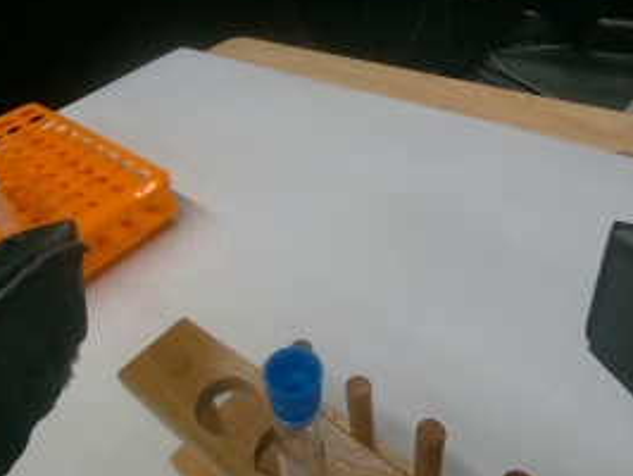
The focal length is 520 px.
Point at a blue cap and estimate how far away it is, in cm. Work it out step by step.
Position in the image: (291, 372)
Opposite edges: (293, 348), (293, 427)
Apparent size = 427 − 348 = 79 px
True size ≈ 2.1 cm
Distance = focal length × true size ÷ apparent size = 520 × 2.1 ÷ 79 = 13.8 cm
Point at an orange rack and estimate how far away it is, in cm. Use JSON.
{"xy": [70, 177], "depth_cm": 39.5}
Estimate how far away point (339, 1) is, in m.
1.594
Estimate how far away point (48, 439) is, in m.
0.277
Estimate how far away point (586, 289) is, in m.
0.296
